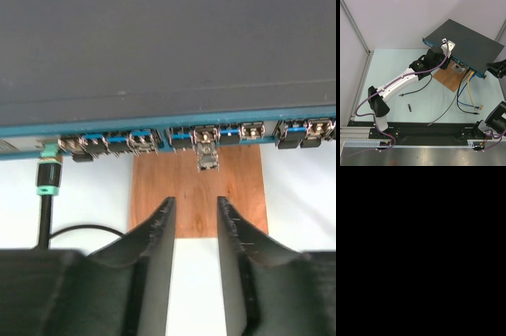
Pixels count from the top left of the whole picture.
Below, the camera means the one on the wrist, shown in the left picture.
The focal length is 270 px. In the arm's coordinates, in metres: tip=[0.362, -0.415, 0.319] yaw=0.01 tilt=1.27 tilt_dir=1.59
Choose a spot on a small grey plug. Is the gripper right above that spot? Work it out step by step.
Small grey plug: at (207, 156)
Going straight down, the gripper lands at: (207, 253)
Gap right in the image ~ 0.007 m
Gap up in the image ~ 0.033 m
Image right, in the arm's axes = (cos(yaw), sin(yaw)) = (cos(0.01), sin(0.01)) = (1.000, 0.010)
Image up, in the arm's axes = (-sin(yaw), cos(yaw)) = (-0.010, 1.000)
Move = gap right * image right + gap up * image up = 0.007 * (1.000, 0.010) + 0.033 * (-0.010, 1.000) = (0.007, 0.033) m
Target = tip + move = (0.362, -0.415) + (0.007, 0.033) = (0.369, -0.382) m
Distance to move = sqrt(0.007**2 + 0.033**2) = 0.034 m
Lined up (within 0.02 m)? 0.034 >= 0.02, so no
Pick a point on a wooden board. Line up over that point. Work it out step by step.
Wooden board: at (196, 196)
Going straight down, the gripper lands at: (207, 253)
Gap right in the image ~ -0.014 m
Gap up in the image ~ 0.087 m
Image right, in the arm's axes = (cos(yaw), sin(yaw)) = (cos(0.01), sin(0.01)) = (1.000, 0.010)
Image up, in the arm's axes = (-sin(yaw), cos(yaw)) = (-0.010, 1.000)
Move = gap right * image right + gap up * image up = -0.014 * (1.000, 0.010) + 0.087 * (-0.010, 1.000) = (-0.015, 0.087) m
Target = tip + move = (0.362, -0.415) + (-0.015, 0.087) = (0.347, -0.328) m
Distance to move = sqrt((-0.015)**2 + 0.087**2) = 0.088 m
Lined up before the move (within 0.02 m)? 0.088 >= 0.02, so no
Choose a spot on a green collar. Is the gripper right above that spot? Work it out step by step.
Green collar: at (47, 189)
Going straight down, the gripper lands at: (207, 253)
Gap right in the image ~ -0.093 m
Gap up in the image ~ 0.013 m
Image right, in the arm's axes = (cos(yaw), sin(yaw)) = (cos(0.01), sin(0.01)) = (1.000, 0.010)
Image up, in the arm's axes = (-sin(yaw), cos(yaw)) = (-0.010, 1.000)
Move = gap right * image right + gap up * image up = -0.093 * (1.000, 0.010) + 0.013 * (-0.010, 1.000) = (-0.093, 0.012) m
Target = tip + move = (0.362, -0.415) + (-0.093, 0.012) = (0.269, -0.403) m
Distance to move = sqrt((-0.093)**2 + 0.012**2) = 0.094 m
Lined up (within 0.02 m)? 0.094 >= 0.02, so no
